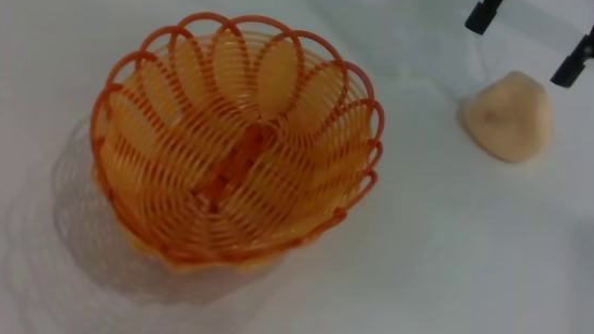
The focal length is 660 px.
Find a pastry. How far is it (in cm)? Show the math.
Pixel: (508, 116)
Endpoints: (473, 142), (549, 99)
Size in the image = sqrt((549 - 473)^2 + (142 - 99)^2) = 87 px
True size ≈ 5.5 cm
Distance = focal length * true size / size in the image = 660 * 5.5 / 87 = 41.7 cm
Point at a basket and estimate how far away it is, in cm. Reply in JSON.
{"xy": [237, 142], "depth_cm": 35.5}
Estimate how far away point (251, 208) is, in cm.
33.2
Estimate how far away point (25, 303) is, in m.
0.273
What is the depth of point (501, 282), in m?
0.369
